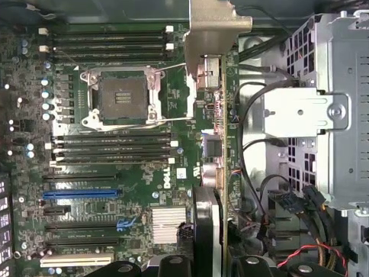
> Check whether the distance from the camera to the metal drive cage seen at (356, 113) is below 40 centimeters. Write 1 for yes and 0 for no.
1
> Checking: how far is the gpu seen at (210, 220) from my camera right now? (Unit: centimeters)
13.1 centimeters
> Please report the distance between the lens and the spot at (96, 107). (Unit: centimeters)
36.1 centimeters
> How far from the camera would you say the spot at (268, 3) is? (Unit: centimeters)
31.5 centimeters
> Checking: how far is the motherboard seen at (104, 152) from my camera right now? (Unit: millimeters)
362 millimeters
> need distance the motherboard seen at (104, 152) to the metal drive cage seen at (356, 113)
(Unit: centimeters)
27.6 centimeters
